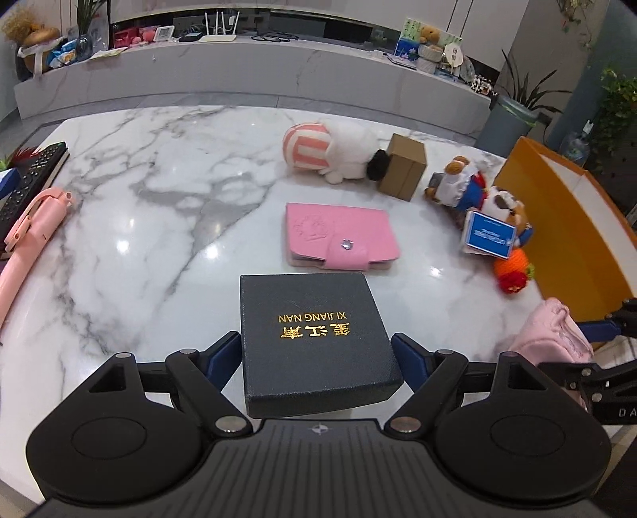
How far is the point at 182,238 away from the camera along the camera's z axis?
255 mm

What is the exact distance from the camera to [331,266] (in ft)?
0.814

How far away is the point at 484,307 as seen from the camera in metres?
0.267

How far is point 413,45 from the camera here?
1339 millimetres

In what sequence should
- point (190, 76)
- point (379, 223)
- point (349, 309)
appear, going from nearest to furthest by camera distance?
point (349, 309)
point (379, 223)
point (190, 76)

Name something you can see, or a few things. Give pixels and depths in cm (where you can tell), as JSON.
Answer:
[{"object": "pink stick", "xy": [24, 239]}, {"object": "brown cardboard box", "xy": [402, 171], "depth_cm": 31.6}, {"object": "striped white plush", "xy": [330, 153], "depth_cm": 30.0}, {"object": "marble table", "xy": [159, 223], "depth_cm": 26.1}, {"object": "pink snap wallet", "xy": [338, 237], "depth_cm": 25.8}]

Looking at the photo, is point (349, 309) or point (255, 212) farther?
point (255, 212)

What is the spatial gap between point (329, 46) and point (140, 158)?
1501 mm

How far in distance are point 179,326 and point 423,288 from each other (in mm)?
217

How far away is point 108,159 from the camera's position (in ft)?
1.019

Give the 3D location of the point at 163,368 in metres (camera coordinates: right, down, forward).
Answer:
(-0.053, 0.036, 0.088)

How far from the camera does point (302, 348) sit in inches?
4.94

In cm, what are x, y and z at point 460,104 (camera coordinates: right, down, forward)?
(85.8, -95.7, 144.0)

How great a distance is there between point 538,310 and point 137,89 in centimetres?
193.7

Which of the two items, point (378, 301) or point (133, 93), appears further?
point (133, 93)

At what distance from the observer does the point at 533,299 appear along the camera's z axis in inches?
11.30

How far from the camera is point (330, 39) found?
1404 millimetres

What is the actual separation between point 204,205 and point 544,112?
2.605 metres
